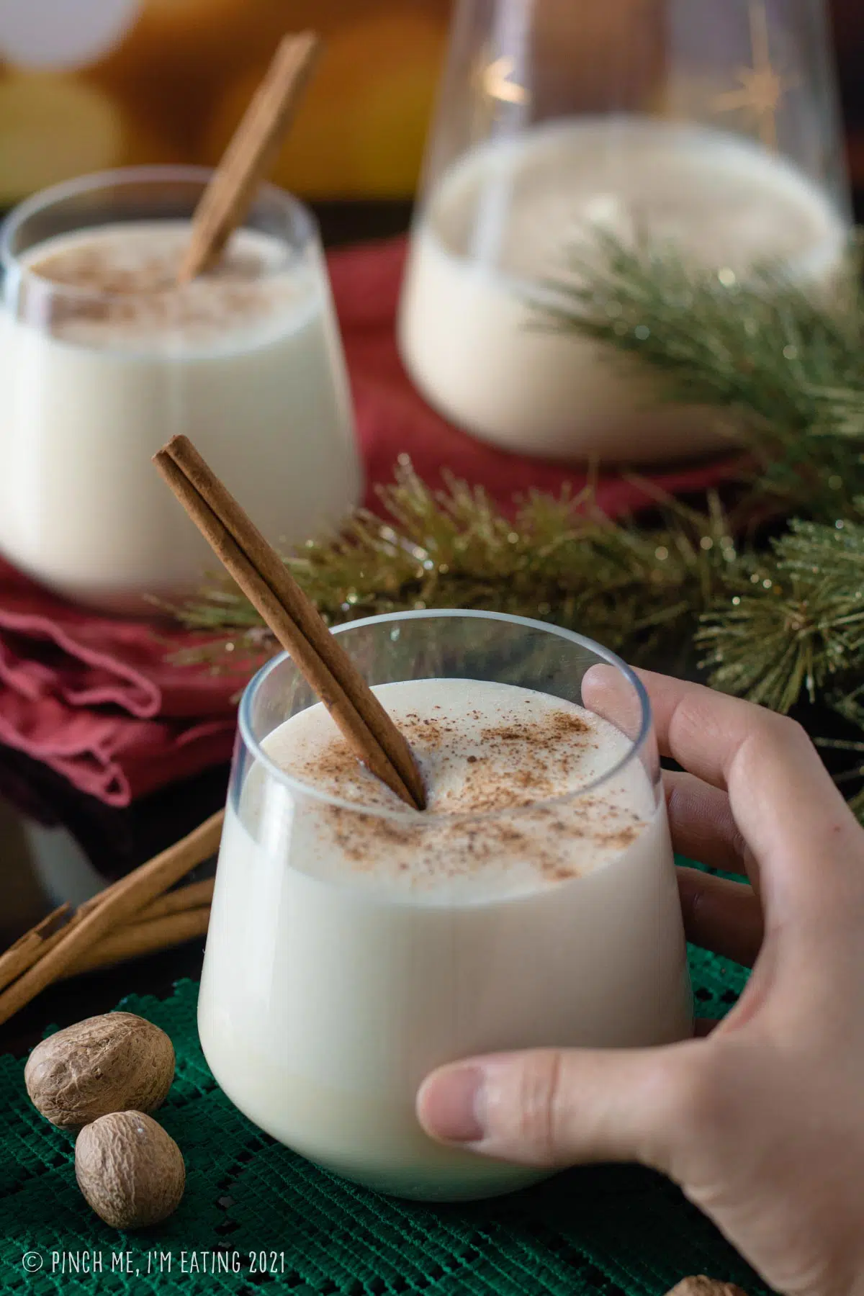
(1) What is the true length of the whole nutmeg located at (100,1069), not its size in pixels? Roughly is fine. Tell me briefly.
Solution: A ruler laid along the whole nutmeg located at (100,1069) would read about 28 millimetres.
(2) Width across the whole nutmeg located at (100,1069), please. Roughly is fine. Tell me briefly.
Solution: Side to side, the width of the whole nutmeg located at (100,1069) is about 18 millimetres.
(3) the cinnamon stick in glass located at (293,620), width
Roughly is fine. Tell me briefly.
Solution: In reality, the cinnamon stick in glass located at (293,620) is 8 millimetres wide.
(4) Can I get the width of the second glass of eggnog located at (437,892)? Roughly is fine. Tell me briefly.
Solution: The second glass of eggnog located at (437,892) measures 87 millimetres across.
